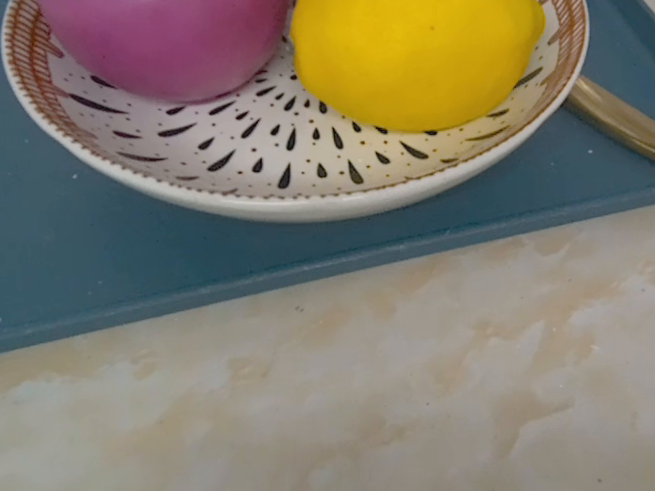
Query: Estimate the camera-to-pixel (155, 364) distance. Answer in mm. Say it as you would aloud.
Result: Two hundred three millimetres.
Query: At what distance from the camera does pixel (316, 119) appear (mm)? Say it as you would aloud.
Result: Two hundred thirty-one millimetres.
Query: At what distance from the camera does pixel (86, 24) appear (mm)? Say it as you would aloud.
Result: Two hundred fourteen millimetres.
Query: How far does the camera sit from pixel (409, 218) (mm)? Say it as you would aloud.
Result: Two hundred twenty millimetres.
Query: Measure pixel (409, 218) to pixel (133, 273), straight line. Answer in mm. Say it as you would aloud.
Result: Eighty-six millimetres.
